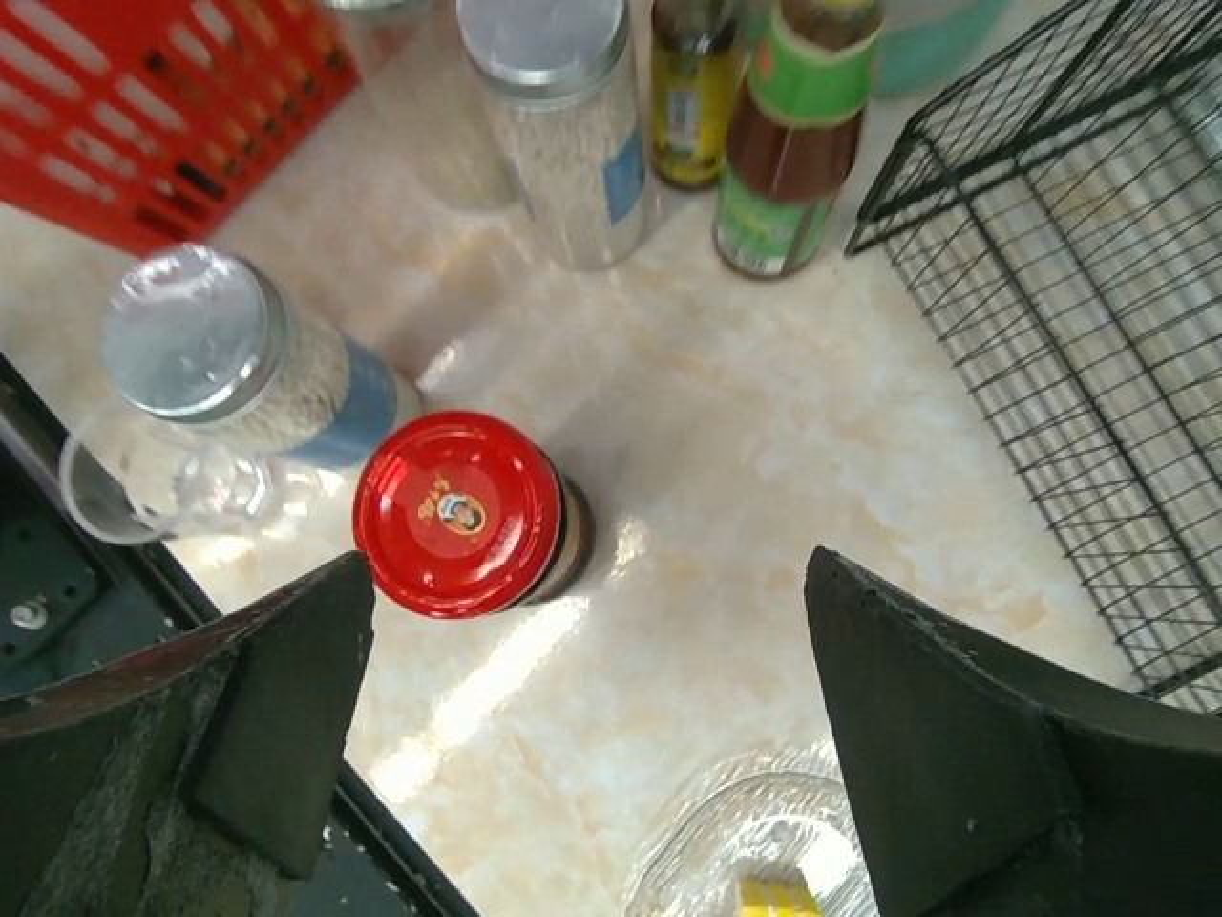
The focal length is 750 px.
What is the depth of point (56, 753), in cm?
6.1
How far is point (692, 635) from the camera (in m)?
0.353
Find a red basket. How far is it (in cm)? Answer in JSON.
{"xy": [149, 109], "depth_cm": 31.4}
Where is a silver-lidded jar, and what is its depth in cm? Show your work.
Location: (210, 352)
Endpoints: (212, 433), (294, 309)
Size in pixels = √((294 - 212)² + (433 - 309)²) = 149 px
Real size ≈ 4.8 cm
Depth = focal length × real size / size in pixels = 750 × 4.8 / 149 = 24.2 cm
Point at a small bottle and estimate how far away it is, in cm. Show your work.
Location: (795, 125)
Endpoints: (732, 120), (855, 146)
Size in pixels = √((855 - 732)² + (146 - 120)²) = 126 px
Real size ≈ 4.5 cm
Depth = focal length × real size / size in pixels = 750 × 4.5 / 126 = 26.8 cm
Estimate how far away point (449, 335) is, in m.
0.385
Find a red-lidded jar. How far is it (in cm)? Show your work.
Location: (468, 524)
Endpoints: (447, 411), (493, 612)
Size in pixels = √((493 - 447)² + (612 - 411)²) = 206 px
Real size ≈ 6.5 cm
Depth = focal length × real size / size in pixels = 750 × 6.5 / 206 = 23.7 cm
